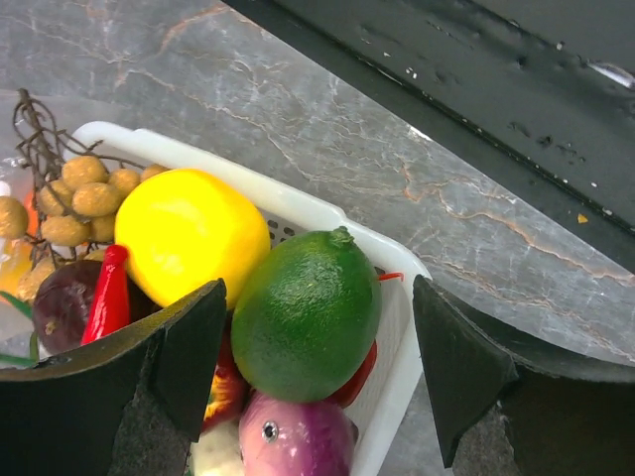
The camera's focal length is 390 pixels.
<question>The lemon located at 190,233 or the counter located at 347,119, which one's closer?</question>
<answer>That would be the lemon.</answer>
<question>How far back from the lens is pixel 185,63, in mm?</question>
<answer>About 338 millimeters from the camera.</answer>
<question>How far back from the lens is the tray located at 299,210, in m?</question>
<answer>The depth is 0.195 meters.</answer>
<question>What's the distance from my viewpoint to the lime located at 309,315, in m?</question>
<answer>Approximately 0.154 meters.</answer>
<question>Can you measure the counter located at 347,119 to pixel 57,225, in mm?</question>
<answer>Best guess: 199 millimeters.</answer>
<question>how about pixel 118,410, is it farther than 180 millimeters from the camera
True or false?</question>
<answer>False</answer>
